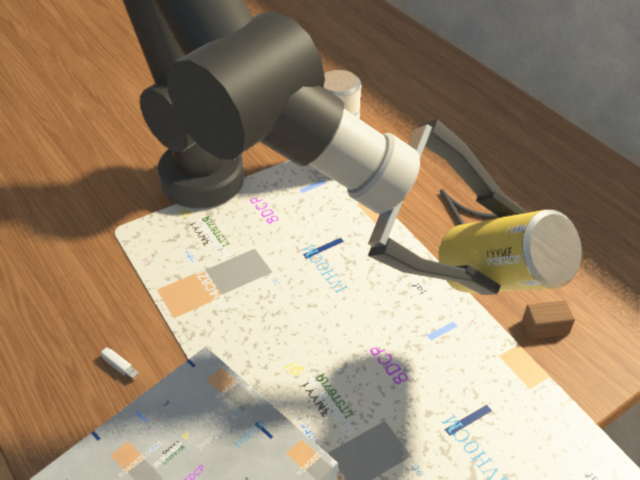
[INFO] Distance (the plug seen at (119,363), the surface at (71,471)) (cm): 15.9
[INFO] measured depth of the can seen at (516,250) (cm): 62.8
[INFO] the block seen at (548,319) camera range (cm): 79.8
[INFO] line length the block seen at (548,319) to the can seen at (516,250) (cm): 20.1
[INFO] more distant of the surface at (121,470) / the plug seen at (119,363): plug seen at (119,363)
[INFO] farther target (the surface at (375,315), the surface at (516,269)): surface at (375,315)
